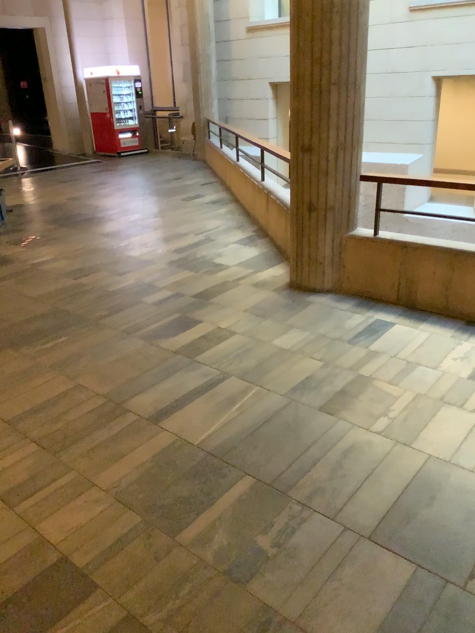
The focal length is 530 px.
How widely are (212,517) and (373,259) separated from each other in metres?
2.54

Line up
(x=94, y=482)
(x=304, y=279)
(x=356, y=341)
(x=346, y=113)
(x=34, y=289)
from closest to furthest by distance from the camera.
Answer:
(x=94, y=482)
(x=356, y=341)
(x=346, y=113)
(x=304, y=279)
(x=34, y=289)

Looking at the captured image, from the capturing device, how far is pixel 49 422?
8.96 ft

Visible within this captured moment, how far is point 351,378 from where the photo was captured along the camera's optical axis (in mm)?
3018

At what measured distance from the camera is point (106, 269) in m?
4.92

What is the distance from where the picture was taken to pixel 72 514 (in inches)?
84.1

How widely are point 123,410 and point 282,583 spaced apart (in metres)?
1.33

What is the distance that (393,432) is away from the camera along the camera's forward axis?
2.54 meters

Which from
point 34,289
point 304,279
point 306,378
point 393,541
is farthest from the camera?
point 34,289

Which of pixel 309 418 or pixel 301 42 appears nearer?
pixel 309 418

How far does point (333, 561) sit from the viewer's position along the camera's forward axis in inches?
73.8

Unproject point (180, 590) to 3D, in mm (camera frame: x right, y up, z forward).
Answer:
(-190, -958, 1788)

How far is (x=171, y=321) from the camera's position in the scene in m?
3.85

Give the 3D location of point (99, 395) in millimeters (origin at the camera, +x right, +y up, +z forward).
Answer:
(-776, -486, 2963)

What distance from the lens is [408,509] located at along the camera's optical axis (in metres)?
2.09

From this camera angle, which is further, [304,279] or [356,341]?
[304,279]

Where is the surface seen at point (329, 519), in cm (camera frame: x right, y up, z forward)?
(36, -82, 206)

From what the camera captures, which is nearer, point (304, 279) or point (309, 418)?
point (309, 418)

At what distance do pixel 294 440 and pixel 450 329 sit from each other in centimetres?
163

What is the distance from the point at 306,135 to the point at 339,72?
47cm

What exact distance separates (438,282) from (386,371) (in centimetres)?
102

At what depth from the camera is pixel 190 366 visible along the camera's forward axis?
3.24 metres

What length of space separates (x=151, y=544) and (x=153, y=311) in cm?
224
